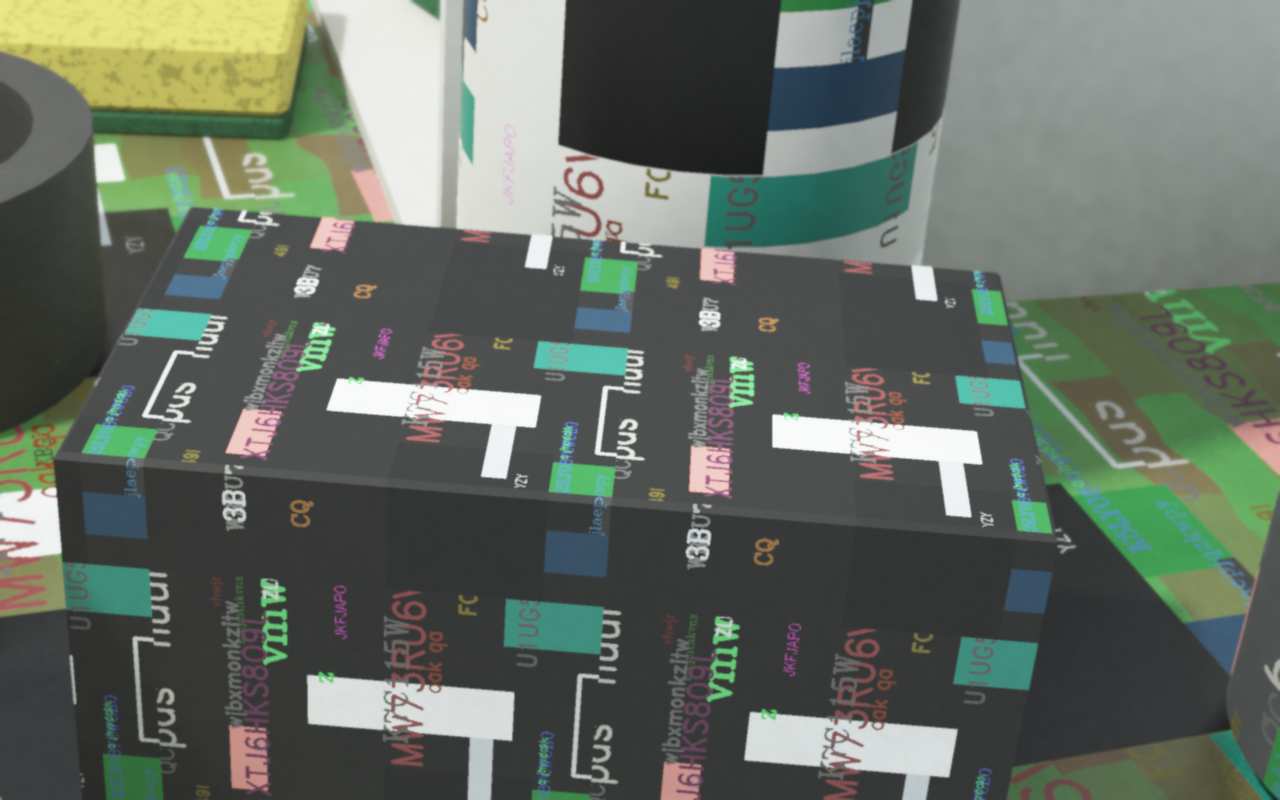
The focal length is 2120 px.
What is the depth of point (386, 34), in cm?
59.6
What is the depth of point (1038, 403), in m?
0.451
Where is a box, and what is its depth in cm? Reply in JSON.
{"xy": [549, 523], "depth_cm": 26.8}
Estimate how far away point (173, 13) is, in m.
0.542
